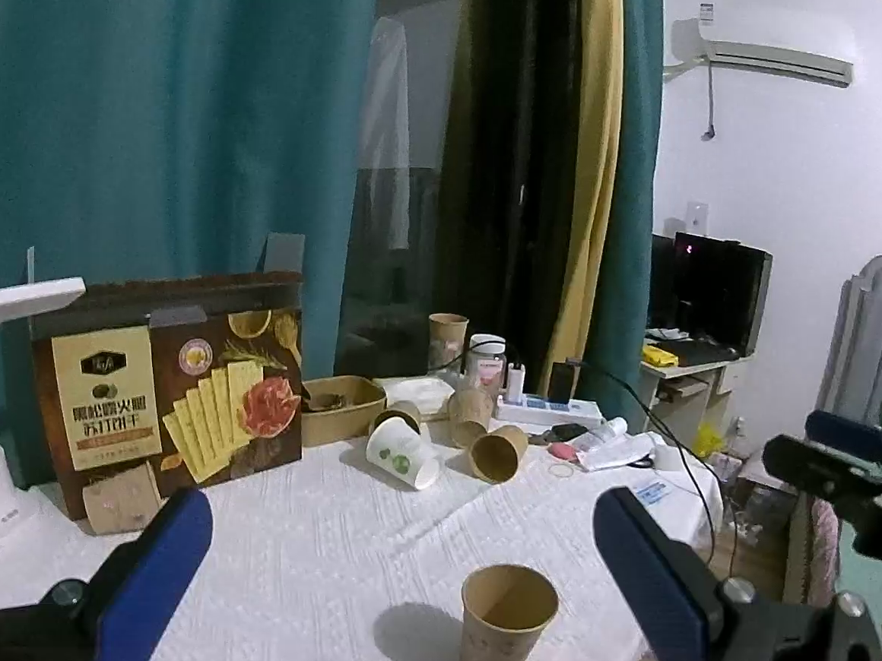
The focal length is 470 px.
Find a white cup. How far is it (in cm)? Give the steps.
Location: (399, 450)
Opposite edges: (373, 432), (439, 471)
Size in pixels = sqrt((439 - 373)**2 + (471 - 432)**2) = 77 px
True size ~ 10.0 cm
Distance from the camera = focal length * true size / size in pixels = 470 * 10.0 / 77 = 61.0 cm
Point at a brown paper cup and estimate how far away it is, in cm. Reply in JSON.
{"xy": [509, 602], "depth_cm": 34.0}
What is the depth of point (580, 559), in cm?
46.5
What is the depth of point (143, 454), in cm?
47.3
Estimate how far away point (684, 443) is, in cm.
162.1
